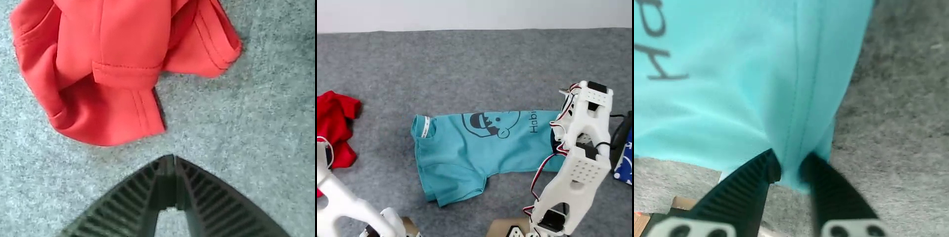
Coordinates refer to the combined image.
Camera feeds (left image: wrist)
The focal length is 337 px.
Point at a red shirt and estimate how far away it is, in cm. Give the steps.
Position in the image: (125, 17)
Opposite edges: (13, 36), (238, 36)
Apparent size = 238 − 13 = 225 px
Physical size ≈ 15.5 cm
Distance = focal length × physical size ÷ apparent size = 337 × 15.5 ÷ 225 = 23.2 cm
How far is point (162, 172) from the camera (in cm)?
12.1
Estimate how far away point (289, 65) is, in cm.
24.7
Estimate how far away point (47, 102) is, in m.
0.235
